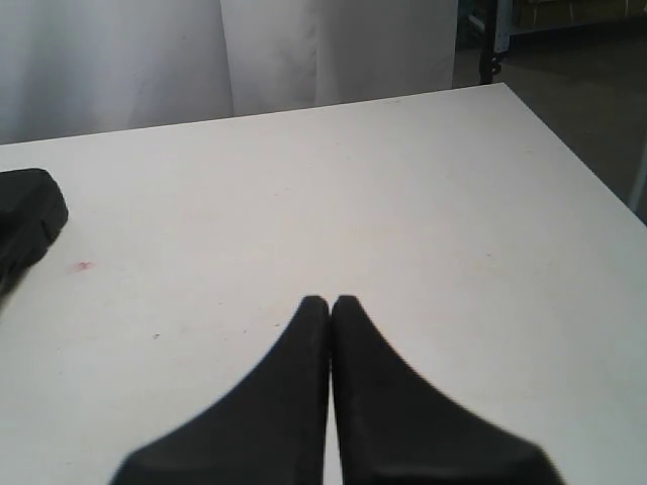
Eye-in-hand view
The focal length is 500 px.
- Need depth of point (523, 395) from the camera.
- 29.4 centimetres
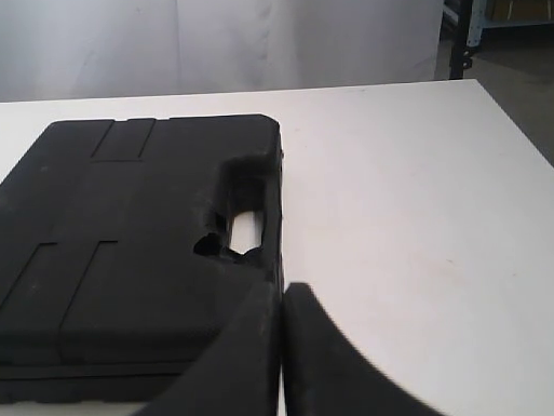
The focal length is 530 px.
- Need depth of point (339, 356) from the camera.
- 8.4 centimetres
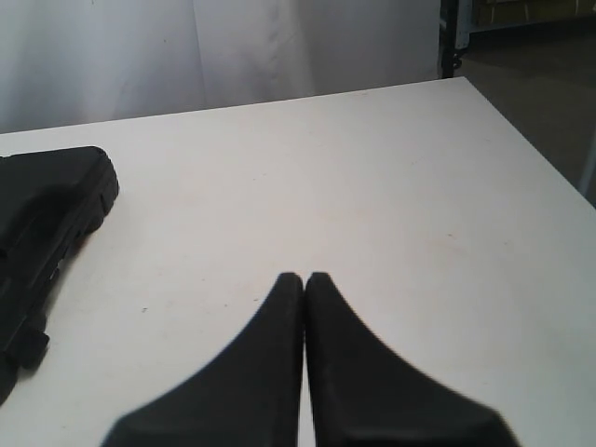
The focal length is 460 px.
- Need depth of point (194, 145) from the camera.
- 58.8 centimetres
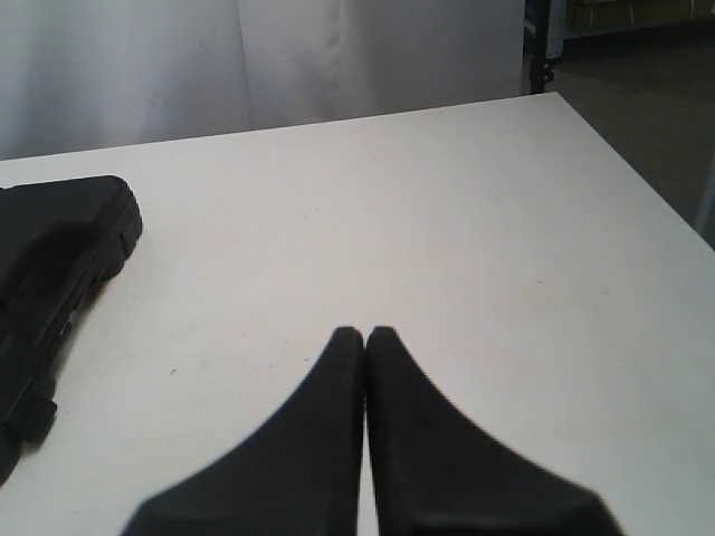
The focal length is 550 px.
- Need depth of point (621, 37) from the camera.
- 266.3 centimetres
